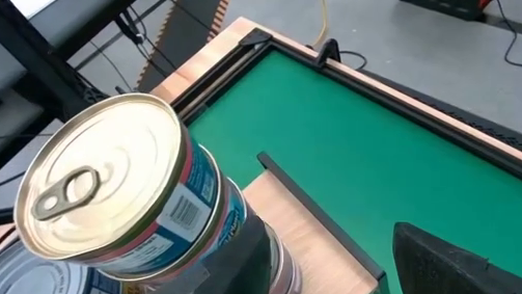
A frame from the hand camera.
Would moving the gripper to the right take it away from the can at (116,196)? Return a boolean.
true
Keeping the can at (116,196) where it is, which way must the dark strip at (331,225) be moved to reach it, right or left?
left
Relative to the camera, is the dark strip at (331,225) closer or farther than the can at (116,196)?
farther
